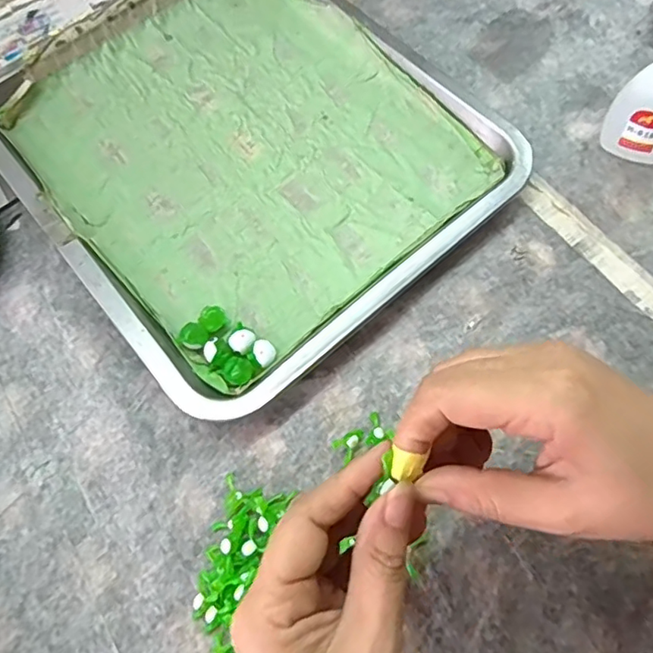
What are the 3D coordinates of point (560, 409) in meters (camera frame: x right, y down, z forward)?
(0.074, 0.026, 0.182)

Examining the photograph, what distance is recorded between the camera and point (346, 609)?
0.20 meters

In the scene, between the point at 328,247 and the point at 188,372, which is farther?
the point at 328,247

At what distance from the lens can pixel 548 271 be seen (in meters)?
0.33

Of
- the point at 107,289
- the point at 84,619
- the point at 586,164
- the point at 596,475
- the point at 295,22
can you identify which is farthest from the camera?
the point at 295,22

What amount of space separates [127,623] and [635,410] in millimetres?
246

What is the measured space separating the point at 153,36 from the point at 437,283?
0.29 meters

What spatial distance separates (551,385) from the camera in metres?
0.18

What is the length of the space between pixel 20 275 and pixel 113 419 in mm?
116

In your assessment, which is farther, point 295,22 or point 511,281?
point 295,22

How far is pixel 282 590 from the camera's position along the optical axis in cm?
19.4

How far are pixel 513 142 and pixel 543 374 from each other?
0.21 meters

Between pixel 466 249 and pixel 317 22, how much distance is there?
0.21 meters

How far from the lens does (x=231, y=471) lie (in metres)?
0.30

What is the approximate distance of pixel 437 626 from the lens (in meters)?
0.27

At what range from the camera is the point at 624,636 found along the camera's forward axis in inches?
10.45

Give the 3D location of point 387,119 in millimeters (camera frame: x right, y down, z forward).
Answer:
(41, -141, 376)

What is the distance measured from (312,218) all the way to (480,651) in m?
0.25

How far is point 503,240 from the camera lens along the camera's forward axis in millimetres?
342

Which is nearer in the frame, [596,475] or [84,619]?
[596,475]

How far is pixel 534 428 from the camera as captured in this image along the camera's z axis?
0.605 ft

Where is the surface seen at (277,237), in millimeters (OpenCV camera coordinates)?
(-31, -57, 351)

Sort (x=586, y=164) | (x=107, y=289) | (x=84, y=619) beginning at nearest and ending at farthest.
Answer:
(x=84, y=619) → (x=107, y=289) → (x=586, y=164)
